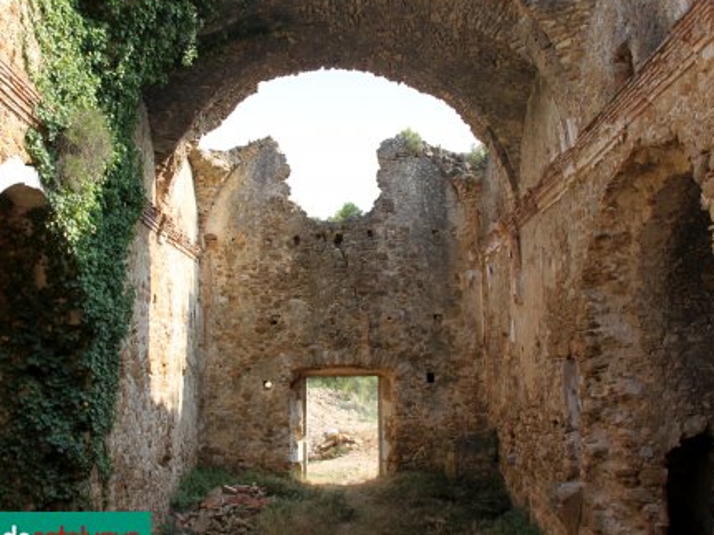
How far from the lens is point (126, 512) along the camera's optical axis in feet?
27.3

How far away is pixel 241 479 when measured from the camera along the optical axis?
13221 mm

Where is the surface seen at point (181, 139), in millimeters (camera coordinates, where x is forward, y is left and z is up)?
(9945, 2426, 1763)

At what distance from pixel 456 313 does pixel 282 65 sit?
21.4 feet

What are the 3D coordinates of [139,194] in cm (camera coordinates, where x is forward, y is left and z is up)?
(843, 254, 85)

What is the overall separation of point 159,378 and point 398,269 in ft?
18.5

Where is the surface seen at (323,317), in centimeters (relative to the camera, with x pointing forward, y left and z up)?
(1433, 66, -98)

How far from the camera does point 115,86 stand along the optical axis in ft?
23.9

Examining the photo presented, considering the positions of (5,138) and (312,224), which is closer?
(5,138)

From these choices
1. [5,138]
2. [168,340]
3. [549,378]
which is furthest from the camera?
[168,340]

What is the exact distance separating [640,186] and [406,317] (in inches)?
308

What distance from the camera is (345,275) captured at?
14526mm

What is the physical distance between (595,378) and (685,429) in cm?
98

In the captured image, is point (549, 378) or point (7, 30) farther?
point (549, 378)

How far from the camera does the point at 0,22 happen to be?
5497 mm

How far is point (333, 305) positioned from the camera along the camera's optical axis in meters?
14.4

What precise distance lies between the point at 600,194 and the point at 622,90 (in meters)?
1.10

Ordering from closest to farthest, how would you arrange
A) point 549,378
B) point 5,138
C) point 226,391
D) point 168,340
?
point 5,138
point 549,378
point 168,340
point 226,391

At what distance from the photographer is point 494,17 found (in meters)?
8.53

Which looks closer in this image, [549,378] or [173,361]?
[549,378]

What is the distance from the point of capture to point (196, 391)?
13601 millimetres

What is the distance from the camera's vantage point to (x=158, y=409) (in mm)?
10473

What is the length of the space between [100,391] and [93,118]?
270cm
